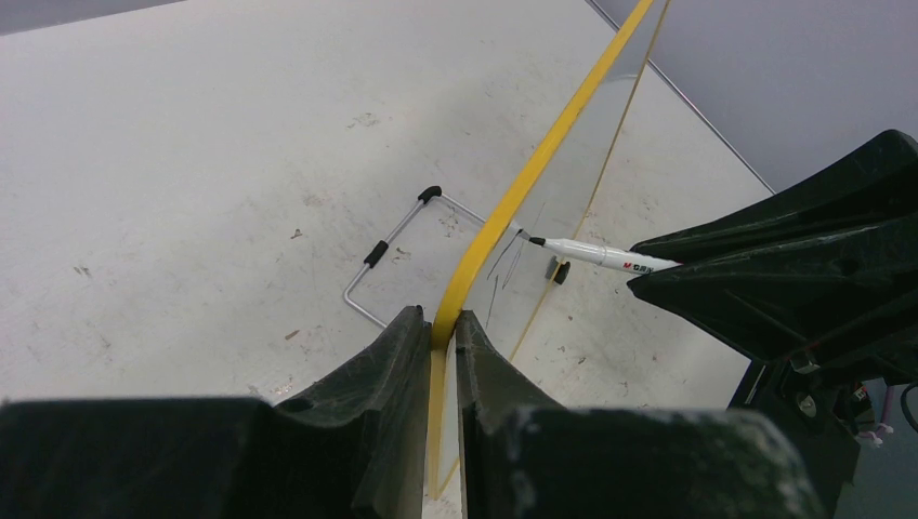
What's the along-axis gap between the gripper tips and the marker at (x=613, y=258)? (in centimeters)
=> Approx. 6.2 centimeters
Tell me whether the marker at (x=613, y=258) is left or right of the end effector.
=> Right
